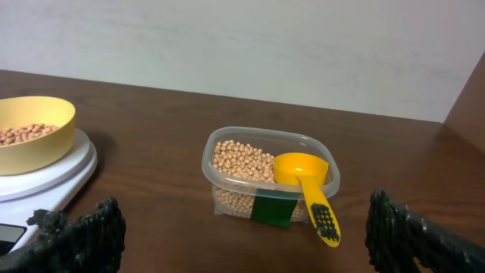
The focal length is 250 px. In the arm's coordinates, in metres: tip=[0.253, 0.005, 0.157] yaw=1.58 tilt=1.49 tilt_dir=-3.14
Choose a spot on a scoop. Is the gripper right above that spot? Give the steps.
Scoop: pixel (300, 167)
Where the gripper would land: below the picture
Error right in the picture ≈ 0.085 m
Error up in the picture ≈ 0.185 m
Picture right, in the arm's axes = (cos(yaw), sin(yaw)) = (cos(1.58), sin(1.58)) = (-0.009, 1.000)
Picture up, in the arm's axes = (-sin(yaw), cos(yaw)) = (-1.000, -0.009)
Move = error right × picture right + error up × picture up = 0.085 × (-0.009, 1.000) + 0.185 × (-1.000, -0.009) = (-0.186, 0.083) m
Goal = tip + move = (0.253, 0.005) + (-0.186, 0.083) = (0.067, 0.088) m
Distance to move = √((-0.186)² + 0.083²) = 0.204 m
Lined up (within 0.02 m)? 0.204 ≥ 0.02, so no
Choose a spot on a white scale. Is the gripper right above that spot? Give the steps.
White scale: pixel (42, 189)
Where the gripper would land: below the picture
Error right in the picture ≈ -0.204 m
Error up in the picture ≈ 0.135 m
Picture right, in the arm's axes = (cos(yaw), sin(yaw)) = (cos(1.58), sin(1.58)) = (-0.009, 1.000)
Picture up, in the arm's axes = (-sin(yaw), cos(yaw)) = (-1.000, -0.009)
Move = error right × picture right + error up × picture up = -0.204 × (-0.009, 1.000) + 0.135 × (-1.000, -0.009) = (-0.133, -0.205) m
Goal = tip + move = (0.253, 0.005) + (-0.133, -0.205) = (0.120, -0.200) m
Distance to move = √((-0.133)² + (-0.205)²) = 0.244 m
Lined up (within 0.02 m)? 0.244 ≥ 0.02, so no
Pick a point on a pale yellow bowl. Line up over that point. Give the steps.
Pale yellow bowl: pixel (27, 155)
Where the gripper would land: below the picture
Error right in the picture ≈ -0.211 m
Error up in the picture ≈ 0.140 m
Picture right, in the arm's axes = (cos(yaw), sin(yaw)) = (cos(1.58), sin(1.58)) = (-0.009, 1.000)
Picture up, in the arm's axes = (-sin(yaw), cos(yaw)) = (-1.000, -0.009)
Move = error right × picture right + error up × picture up = -0.211 × (-0.009, 1.000) + 0.140 × (-1.000, -0.009) = (-0.138, -0.212) m
Goal = tip + move = (0.253, 0.005) + (-0.138, -0.212) = (0.115, -0.207) m
Distance to move = √((-0.138)² + (-0.212)²) = 0.253 m
Lined up before the move (within 0.02 m)? 0.253 ≥ 0.02, so no
